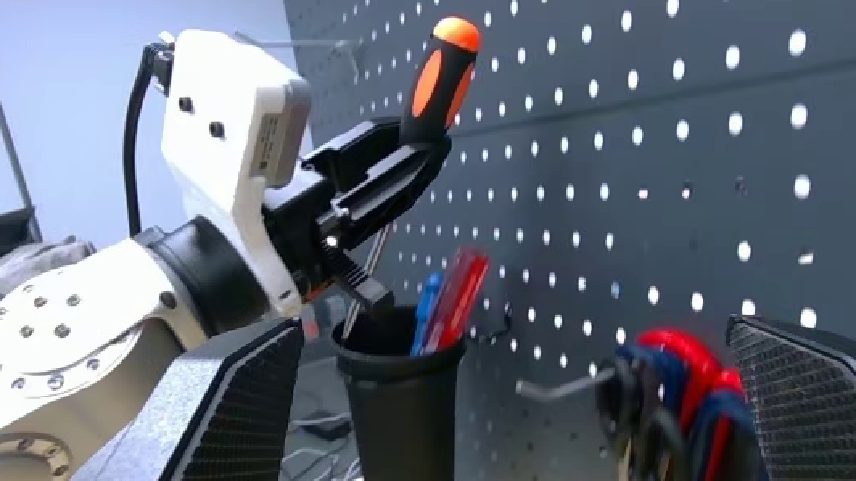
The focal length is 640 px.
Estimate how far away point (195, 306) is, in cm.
22.2
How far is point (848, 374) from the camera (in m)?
0.077
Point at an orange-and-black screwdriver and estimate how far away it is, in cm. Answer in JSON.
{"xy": [448, 65], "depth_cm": 26.1}
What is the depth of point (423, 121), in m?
0.275
